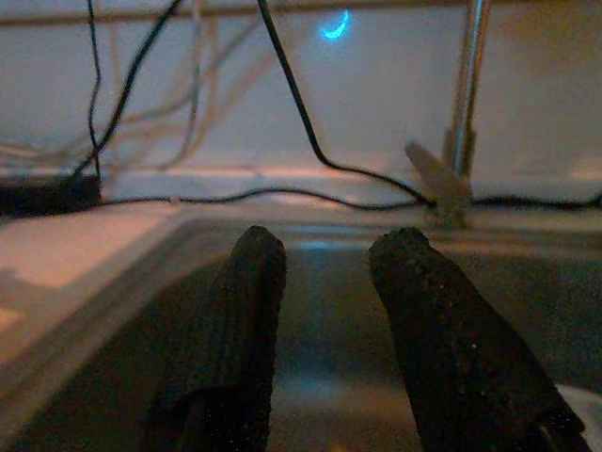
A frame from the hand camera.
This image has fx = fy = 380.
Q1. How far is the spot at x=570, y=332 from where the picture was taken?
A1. 32.3 cm

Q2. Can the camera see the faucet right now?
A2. yes

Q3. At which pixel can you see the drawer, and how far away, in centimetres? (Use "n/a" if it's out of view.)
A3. n/a

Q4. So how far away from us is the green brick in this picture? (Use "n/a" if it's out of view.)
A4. n/a

